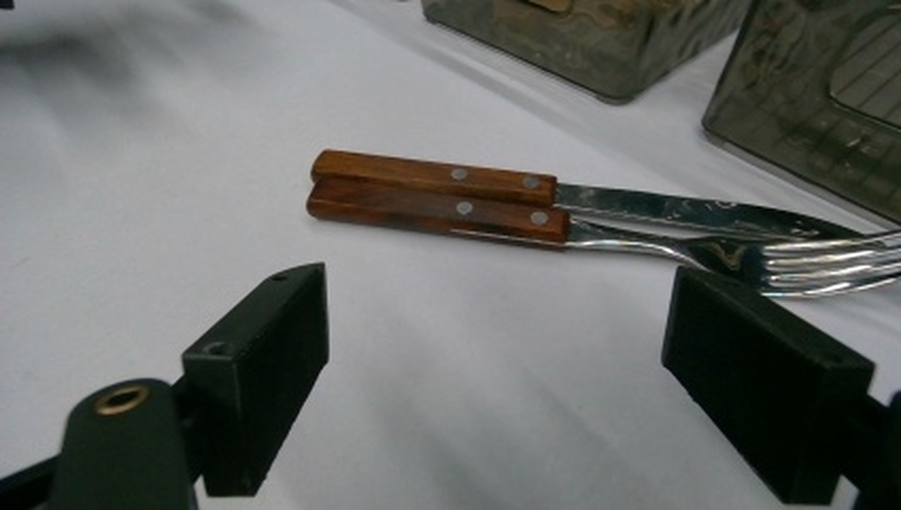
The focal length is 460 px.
How broad is the handle @ (362, 202)? (in inches) Reply in plain English.
Answer:
About 0.6 inches.
The handle @ (362, 202) length? (in inches) Reply in plain English.
Answer:
I'd say 3.8 inches.
camera to the knife @ (496, 185) distance pls
(in inches) Reply in plain English.
Answer:
Estimated at 6.7 inches.
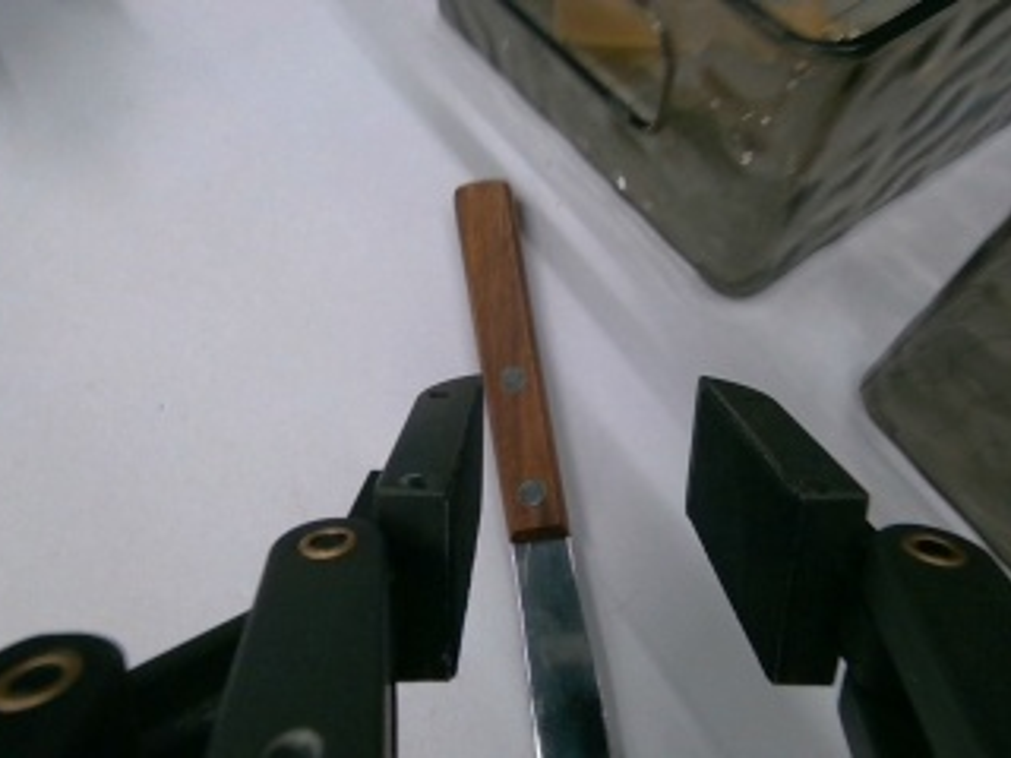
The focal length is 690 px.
camera to the handle @ (484, 210) distance pls
(in inches) Reply in plain English.
Answer:
Estimated at 7.2 inches.
